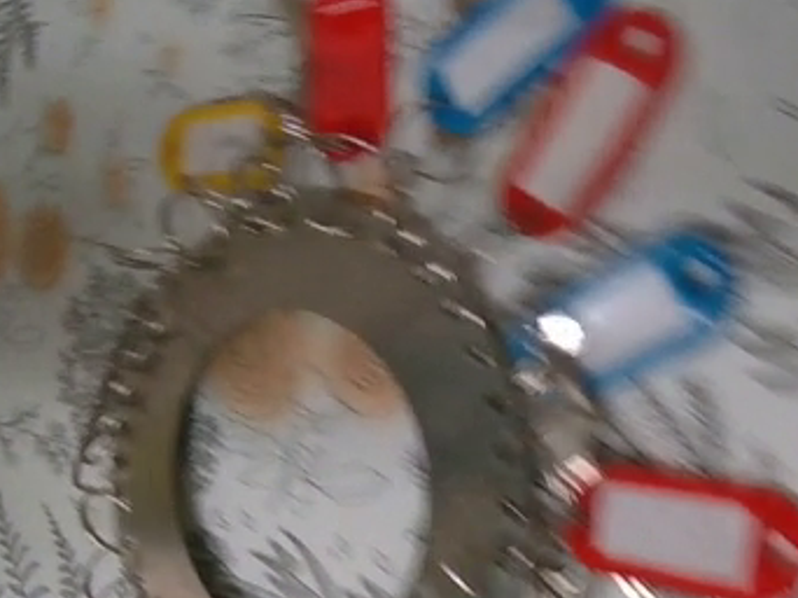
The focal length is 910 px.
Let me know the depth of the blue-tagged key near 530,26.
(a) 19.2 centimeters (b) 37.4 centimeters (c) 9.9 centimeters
(a) 19.2 centimeters

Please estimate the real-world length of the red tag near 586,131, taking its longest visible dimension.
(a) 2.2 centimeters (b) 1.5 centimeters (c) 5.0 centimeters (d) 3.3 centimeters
(c) 5.0 centimeters

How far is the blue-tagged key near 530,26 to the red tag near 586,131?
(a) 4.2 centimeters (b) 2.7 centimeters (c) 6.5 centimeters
(b) 2.7 centimeters

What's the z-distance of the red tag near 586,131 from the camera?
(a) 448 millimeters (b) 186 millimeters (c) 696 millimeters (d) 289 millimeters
(b) 186 millimeters

